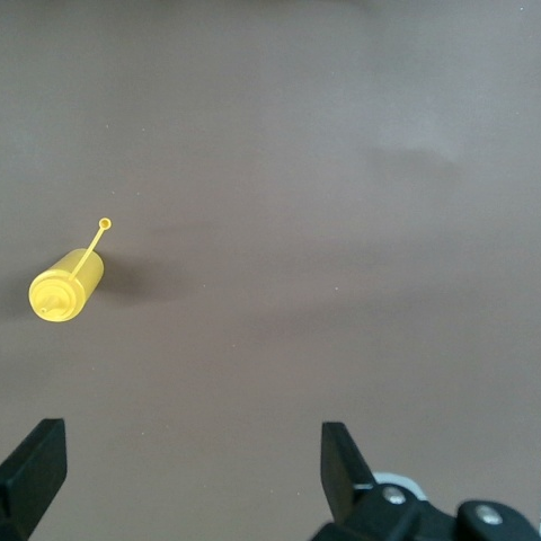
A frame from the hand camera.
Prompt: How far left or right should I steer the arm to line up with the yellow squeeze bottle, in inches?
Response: left: 5.1

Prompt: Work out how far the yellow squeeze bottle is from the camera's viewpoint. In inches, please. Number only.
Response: 14.6

